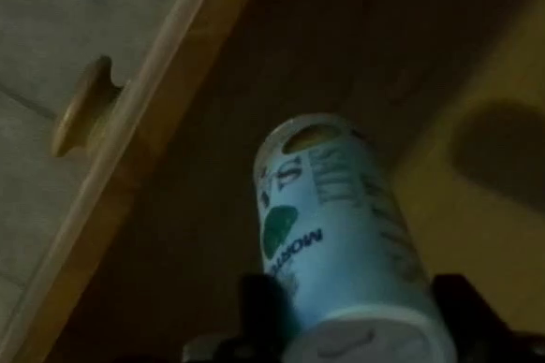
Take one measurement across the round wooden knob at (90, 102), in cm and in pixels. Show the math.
True size ≈ 3.9 cm
Endpoints: (71, 149), (109, 57)
Apparent size = √((109 - 71)² + (149 - 57)²) = 100 px
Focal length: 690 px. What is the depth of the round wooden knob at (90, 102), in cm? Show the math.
Distance = focal length · true size / apparent size = 690 · 3.9 / 100 = 26.9 cm
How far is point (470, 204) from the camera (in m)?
0.347
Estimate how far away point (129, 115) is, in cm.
20.4
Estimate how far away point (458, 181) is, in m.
0.341
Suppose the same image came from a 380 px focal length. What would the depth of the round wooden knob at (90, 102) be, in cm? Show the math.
Distance = focal length · true size / apparent size = 380 · 3.9 / 100 = 14.8 cm
